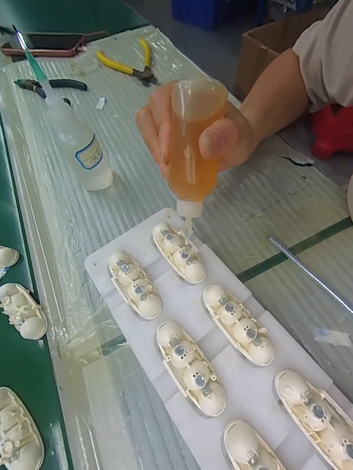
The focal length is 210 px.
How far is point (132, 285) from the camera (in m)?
0.17
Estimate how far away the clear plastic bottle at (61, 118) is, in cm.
20.5
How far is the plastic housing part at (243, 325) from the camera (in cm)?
15.8
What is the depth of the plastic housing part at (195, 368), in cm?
14.6
